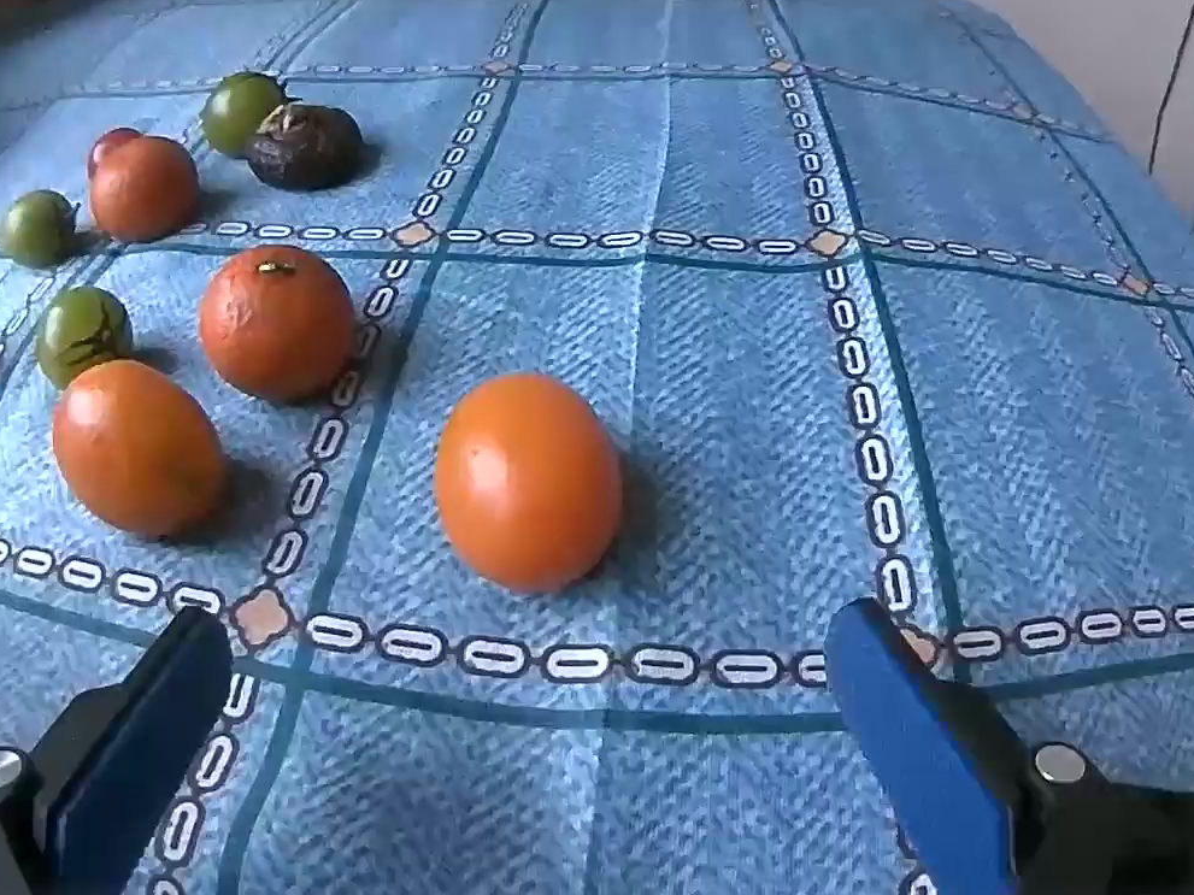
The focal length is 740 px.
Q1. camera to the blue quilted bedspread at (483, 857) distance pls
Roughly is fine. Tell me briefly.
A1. 4 inches from the camera.

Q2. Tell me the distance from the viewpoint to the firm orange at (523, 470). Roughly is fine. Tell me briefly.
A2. The camera is 5 inches from the firm orange at (523, 470).

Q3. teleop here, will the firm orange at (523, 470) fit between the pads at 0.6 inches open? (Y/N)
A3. N

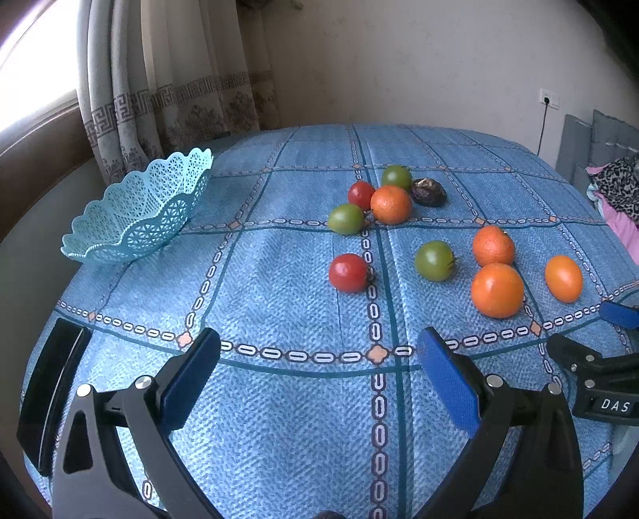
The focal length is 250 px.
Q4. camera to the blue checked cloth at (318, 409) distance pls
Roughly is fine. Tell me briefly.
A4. 4 inches from the camera.

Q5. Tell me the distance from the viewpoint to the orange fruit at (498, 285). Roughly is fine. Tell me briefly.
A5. The camera is 5 inches from the orange fruit at (498, 285).

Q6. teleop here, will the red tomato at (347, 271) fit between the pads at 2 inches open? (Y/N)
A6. Y

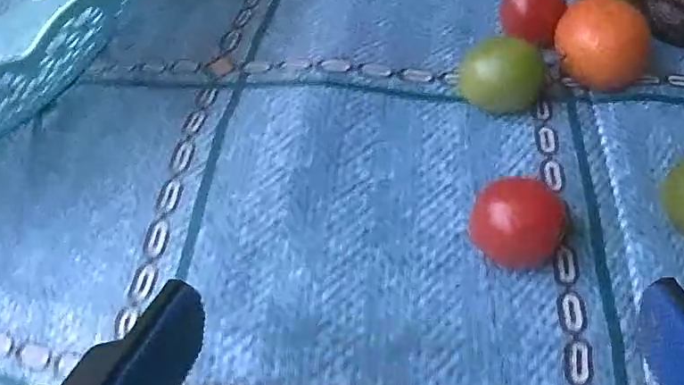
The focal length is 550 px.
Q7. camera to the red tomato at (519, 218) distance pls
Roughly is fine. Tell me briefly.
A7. 6 inches from the camera.

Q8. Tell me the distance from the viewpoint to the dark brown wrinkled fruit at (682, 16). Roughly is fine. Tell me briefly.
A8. The camera is 9 inches from the dark brown wrinkled fruit at (682, 16).

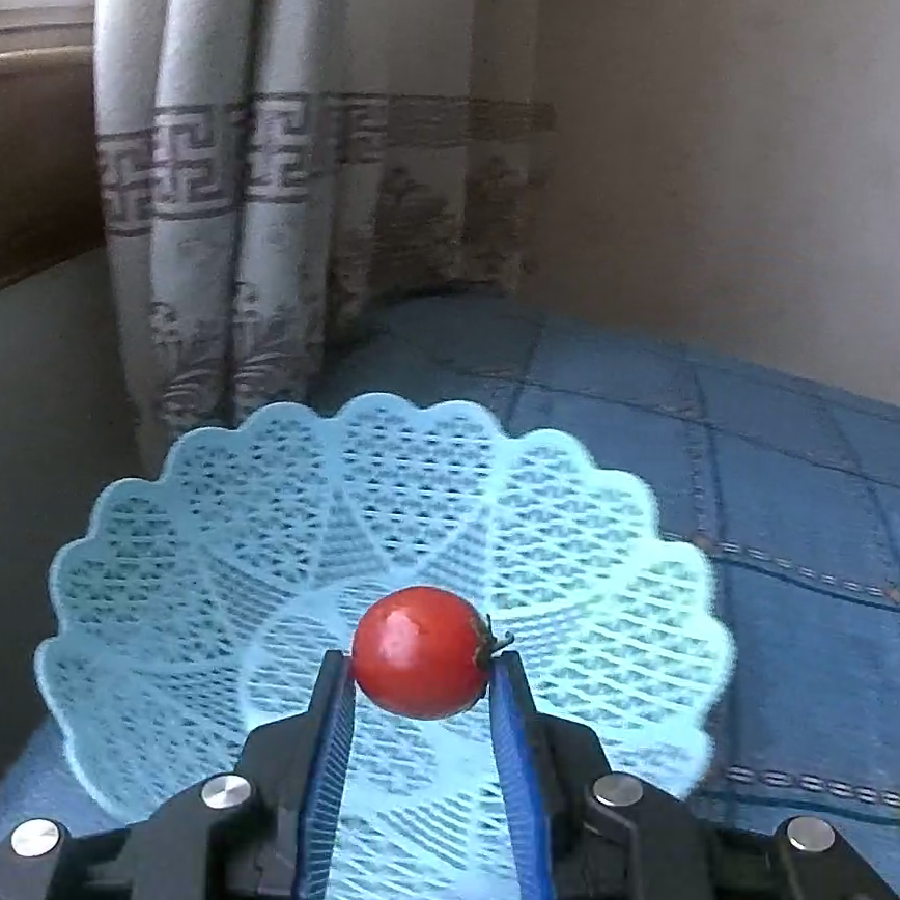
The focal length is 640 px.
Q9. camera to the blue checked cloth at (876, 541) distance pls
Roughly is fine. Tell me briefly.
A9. 12 inches from the camera.

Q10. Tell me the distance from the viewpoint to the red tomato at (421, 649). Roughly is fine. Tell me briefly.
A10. The camera is 4 inches from the red tomato at (421, 649).

